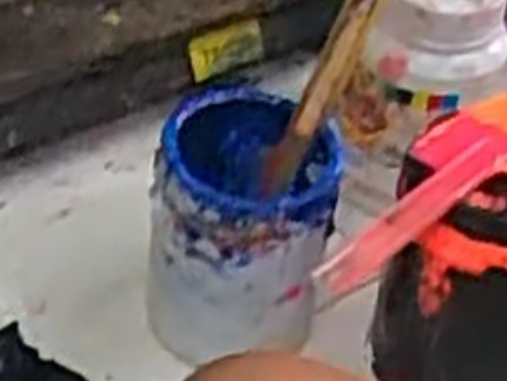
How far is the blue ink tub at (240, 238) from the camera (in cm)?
81.3
